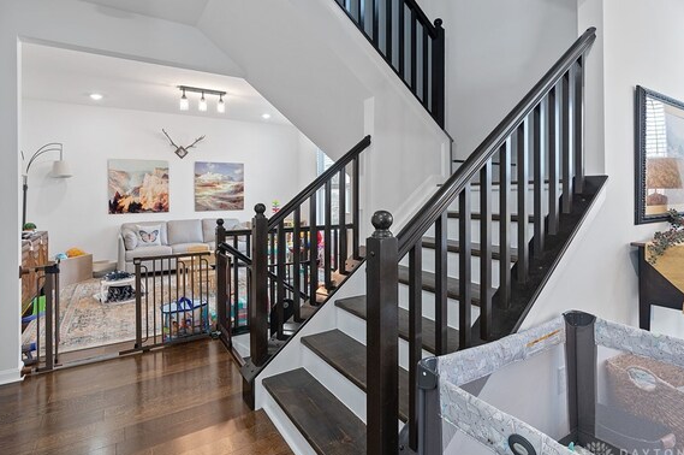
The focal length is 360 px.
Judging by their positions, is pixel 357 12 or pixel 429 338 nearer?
pixel 429 338

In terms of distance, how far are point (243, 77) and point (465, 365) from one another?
320 centimetres

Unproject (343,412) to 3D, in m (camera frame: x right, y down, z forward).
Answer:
(0.00, 0.93, 1.85)

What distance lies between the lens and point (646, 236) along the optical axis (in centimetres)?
216

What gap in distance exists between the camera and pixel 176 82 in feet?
16.0

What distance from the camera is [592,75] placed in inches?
70.7

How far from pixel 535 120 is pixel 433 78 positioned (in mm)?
1639

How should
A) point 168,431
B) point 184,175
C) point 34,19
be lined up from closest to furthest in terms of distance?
point 168,431 < point 34,19 < point 184,175

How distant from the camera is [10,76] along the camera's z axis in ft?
7.96

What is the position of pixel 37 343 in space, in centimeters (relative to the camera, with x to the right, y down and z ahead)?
(-229, 87, 264)

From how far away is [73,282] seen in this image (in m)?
5.39

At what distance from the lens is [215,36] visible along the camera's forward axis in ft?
9.95

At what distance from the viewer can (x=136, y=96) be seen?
5545 mm

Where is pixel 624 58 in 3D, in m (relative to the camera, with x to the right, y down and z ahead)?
(1.43, -0.86, 1.88)

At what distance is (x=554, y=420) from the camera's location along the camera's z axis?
1.63 metres

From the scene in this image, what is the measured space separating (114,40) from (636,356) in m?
3.85

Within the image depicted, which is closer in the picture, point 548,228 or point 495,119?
point 548,228

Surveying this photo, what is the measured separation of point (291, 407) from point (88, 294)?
14.3 ft

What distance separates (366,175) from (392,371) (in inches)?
65.4

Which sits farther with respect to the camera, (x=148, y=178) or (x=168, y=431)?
(x=148, y=178)

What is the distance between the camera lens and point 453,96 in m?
3.27

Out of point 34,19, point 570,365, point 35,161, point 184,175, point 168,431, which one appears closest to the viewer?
point 570,365

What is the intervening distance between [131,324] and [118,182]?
363 cm
